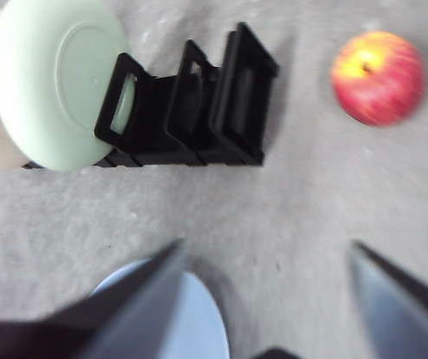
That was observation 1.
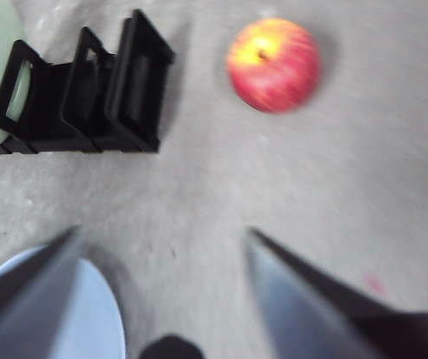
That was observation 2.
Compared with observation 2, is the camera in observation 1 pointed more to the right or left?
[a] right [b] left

b

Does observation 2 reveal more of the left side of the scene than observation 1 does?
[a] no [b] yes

a

